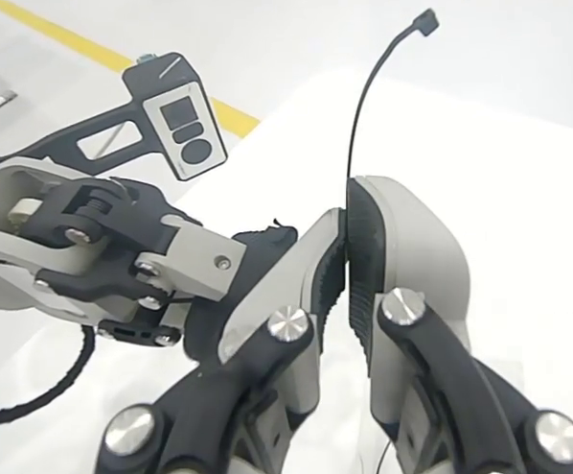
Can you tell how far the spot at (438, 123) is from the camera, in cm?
Roughly 42.3 cm.
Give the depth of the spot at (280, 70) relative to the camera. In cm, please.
182.5 cm from the camera.
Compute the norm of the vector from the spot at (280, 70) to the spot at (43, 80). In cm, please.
146.4 cm
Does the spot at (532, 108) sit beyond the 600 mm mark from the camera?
yes
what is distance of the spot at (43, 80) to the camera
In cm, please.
Estimated at 249.4 cm.
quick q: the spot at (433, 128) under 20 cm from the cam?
no
